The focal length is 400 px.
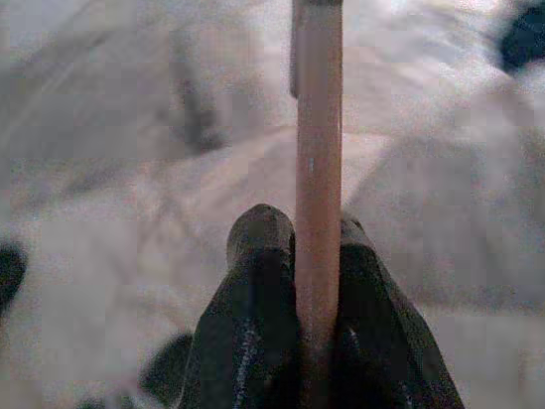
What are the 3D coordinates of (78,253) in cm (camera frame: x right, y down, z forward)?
(-30.4, 7.7, 62.6)

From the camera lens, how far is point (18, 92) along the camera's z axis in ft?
2.701

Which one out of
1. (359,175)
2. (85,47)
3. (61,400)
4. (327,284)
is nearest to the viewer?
(327,284)

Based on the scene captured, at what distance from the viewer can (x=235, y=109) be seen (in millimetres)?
702

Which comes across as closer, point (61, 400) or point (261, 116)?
point (61, 400)

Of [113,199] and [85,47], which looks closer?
[113,199]

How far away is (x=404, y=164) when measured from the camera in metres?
0.702

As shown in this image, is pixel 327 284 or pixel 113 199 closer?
pixel 327 284

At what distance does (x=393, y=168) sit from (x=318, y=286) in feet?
2.209

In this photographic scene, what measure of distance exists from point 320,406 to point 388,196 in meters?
0.653

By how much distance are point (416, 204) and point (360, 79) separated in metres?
0.247

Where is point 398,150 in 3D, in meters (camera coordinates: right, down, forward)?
(0.220, -0.094, 0.707)

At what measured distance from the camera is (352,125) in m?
0.710

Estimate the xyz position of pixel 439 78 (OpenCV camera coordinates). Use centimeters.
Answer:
(31.1, -23.4, 75.3)

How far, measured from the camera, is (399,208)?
682 millimetres

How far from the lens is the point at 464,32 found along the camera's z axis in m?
0.785

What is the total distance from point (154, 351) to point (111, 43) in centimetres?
60.6

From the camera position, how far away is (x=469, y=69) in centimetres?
76.5

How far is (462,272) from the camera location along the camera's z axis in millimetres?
669

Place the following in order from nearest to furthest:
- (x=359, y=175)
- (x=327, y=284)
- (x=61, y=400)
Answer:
(x=327, y=284)
(x=61, y=400)
(x=359, y=175)

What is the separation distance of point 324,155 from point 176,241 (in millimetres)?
599

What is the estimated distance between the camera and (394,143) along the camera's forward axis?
0.710 m

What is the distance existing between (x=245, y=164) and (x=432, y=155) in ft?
1.079
